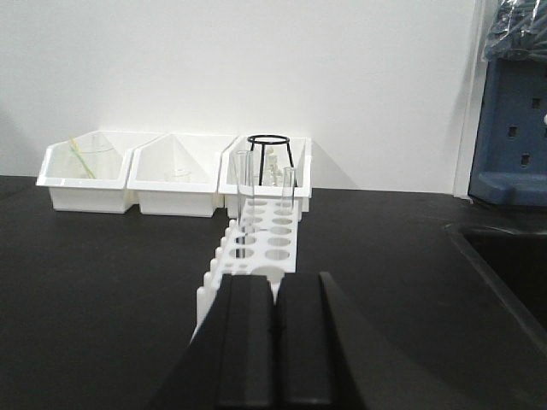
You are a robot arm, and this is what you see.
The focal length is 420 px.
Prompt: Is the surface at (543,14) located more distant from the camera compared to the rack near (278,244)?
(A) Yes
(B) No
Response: A

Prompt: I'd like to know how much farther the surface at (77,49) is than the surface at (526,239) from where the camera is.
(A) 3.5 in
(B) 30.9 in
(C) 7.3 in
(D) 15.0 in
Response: C

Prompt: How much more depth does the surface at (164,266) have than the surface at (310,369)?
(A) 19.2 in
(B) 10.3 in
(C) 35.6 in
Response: A

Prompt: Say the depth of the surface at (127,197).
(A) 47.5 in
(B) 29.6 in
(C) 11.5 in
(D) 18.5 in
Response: B

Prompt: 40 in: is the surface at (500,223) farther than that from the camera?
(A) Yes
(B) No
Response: B

